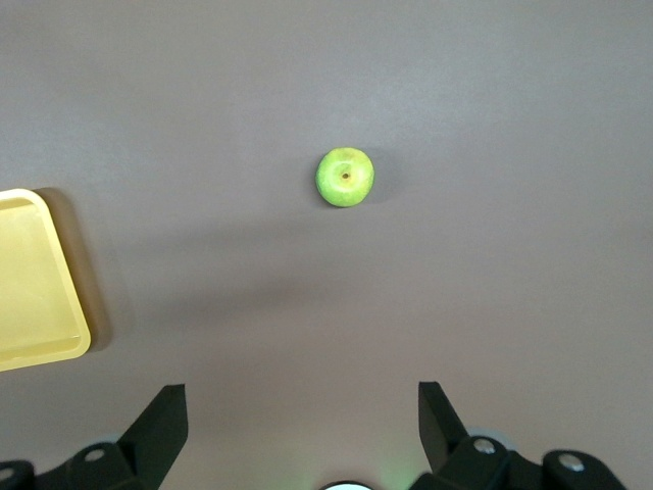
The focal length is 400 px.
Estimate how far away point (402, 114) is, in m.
0.550
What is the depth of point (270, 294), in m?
0.612
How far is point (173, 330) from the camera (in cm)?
62.7
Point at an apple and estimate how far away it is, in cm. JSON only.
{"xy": [345, 170], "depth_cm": 50.7}
